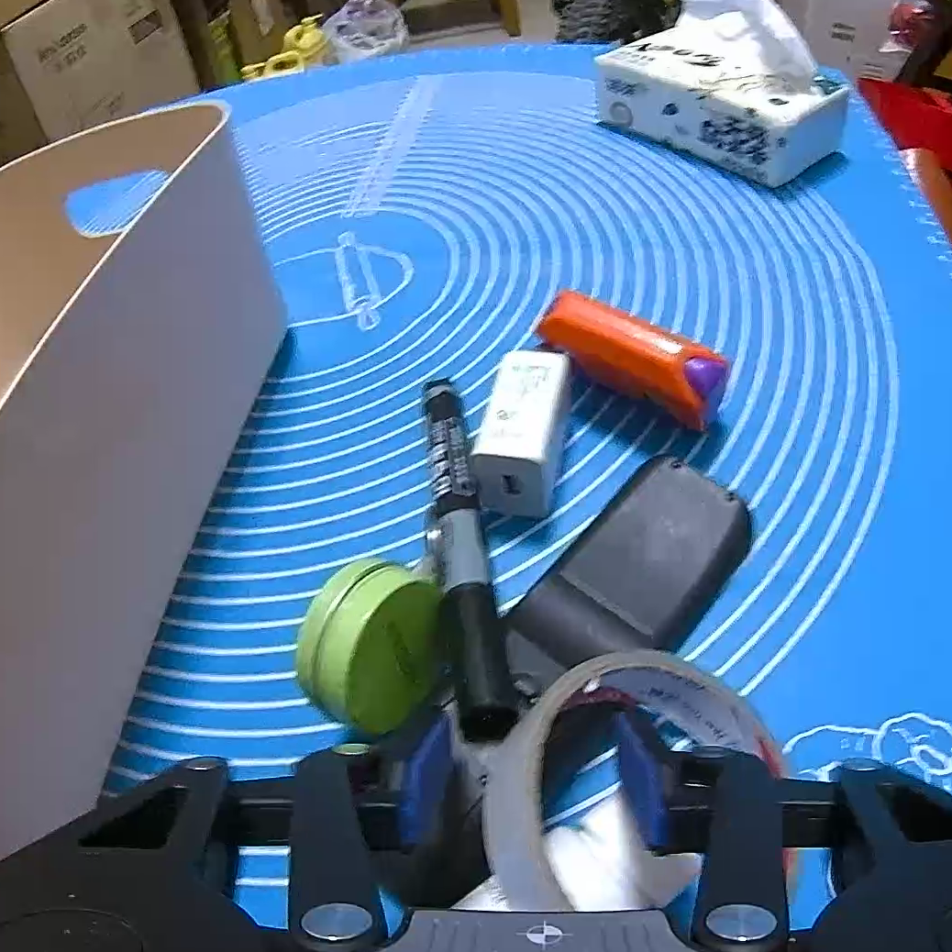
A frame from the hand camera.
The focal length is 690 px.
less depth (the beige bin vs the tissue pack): beige bin
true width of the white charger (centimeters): 2.7
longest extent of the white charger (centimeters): 5.7
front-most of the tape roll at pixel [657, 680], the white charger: tape roll
